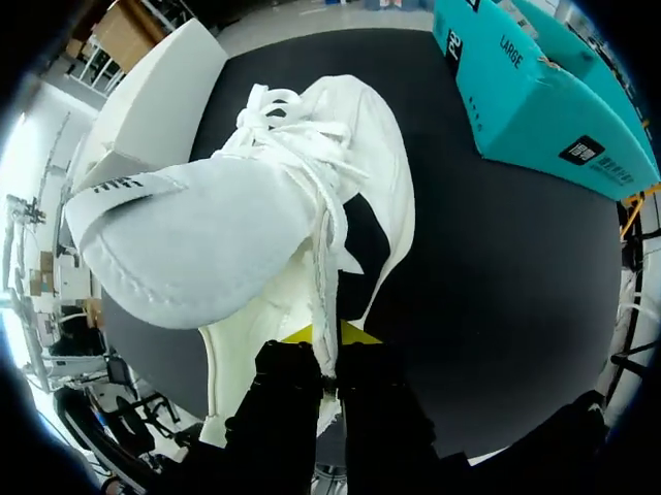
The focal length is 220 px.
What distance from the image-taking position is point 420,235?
0.653ft

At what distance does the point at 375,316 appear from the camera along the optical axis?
0.199 meters

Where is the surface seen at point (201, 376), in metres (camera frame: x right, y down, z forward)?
(-0.188, 0.196, 0.232)

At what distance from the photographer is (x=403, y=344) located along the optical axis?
0.622 ft

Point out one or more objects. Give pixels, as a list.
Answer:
- tongue (191, 242)
- loose laces (310, 156)
- white shoe (300, 206)
- teal box (516, 83)

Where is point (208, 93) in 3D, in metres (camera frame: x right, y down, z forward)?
(-0.222, -0.270, 0.279)

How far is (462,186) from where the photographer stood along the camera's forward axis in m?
0.195

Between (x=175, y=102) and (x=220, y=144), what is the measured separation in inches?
4.45

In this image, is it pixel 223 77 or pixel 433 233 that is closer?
pixel 433 233

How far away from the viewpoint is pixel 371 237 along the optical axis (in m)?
0.207

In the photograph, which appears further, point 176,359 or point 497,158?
point 176,359

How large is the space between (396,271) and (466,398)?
0.179m

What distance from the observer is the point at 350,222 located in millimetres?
213

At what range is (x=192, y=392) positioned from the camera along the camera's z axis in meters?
0.234

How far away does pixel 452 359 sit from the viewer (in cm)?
17.6

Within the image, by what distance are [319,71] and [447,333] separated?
373 mm

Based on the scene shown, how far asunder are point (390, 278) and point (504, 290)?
0.130 metres

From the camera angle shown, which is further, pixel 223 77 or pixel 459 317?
pixel 223 77
